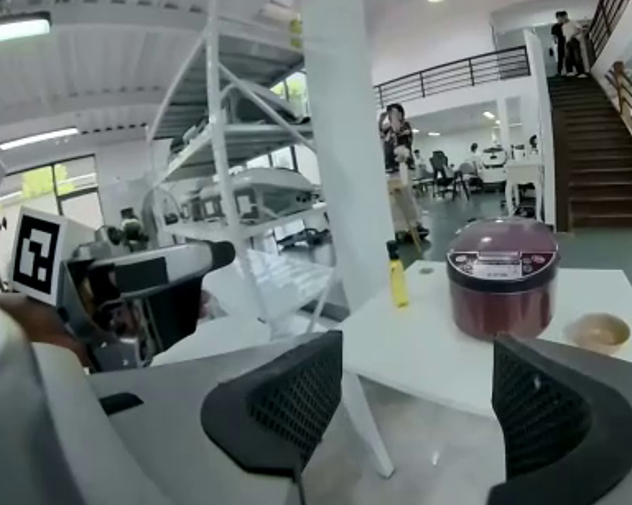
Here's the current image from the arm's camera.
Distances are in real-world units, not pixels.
The spot at pixel column 362, row 17 and the spot at pixel column 598, row 227 sit about 292 cm from each other.
The spot at pixel column 606, row 324 and the spot at pixel column 619, row 209 sit about 278 cm from each other.
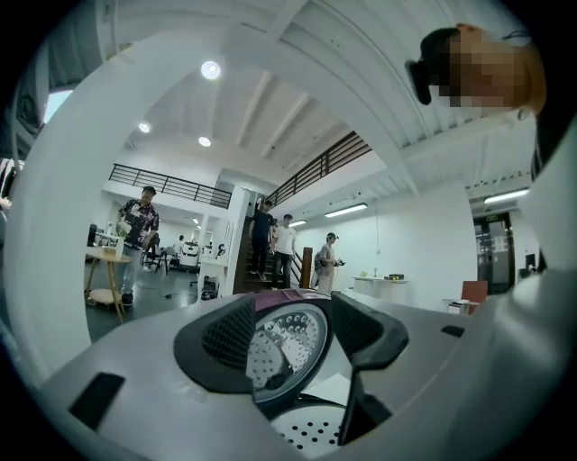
The spot at pixel column 288, row 167 and the spot at pixel column 358, row 171 sit about 606 cm from each other.
The spot at pixel column 259, row 152 and the spot at pixel column 179, row 206 sit about 475 cm from each other.
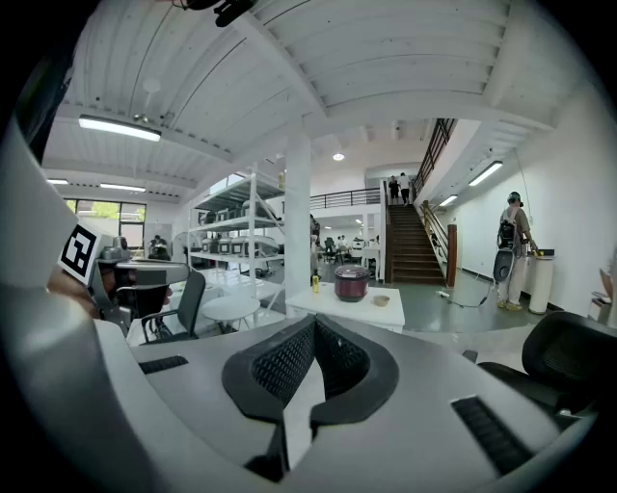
The spot at pixel column 225, row 276 and the spot at pixel column 449, row 234 sit about 428 cm from each other.
The spot at pixel column 267, row 191 and the spot at pixel column 320, row 148 sit about 704 cm from each other.
